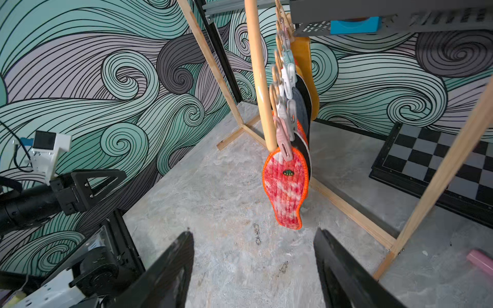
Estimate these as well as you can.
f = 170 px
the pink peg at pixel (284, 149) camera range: 0.24 m
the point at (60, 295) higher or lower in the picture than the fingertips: lower
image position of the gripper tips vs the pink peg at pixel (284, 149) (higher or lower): lower
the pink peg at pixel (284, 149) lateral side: right
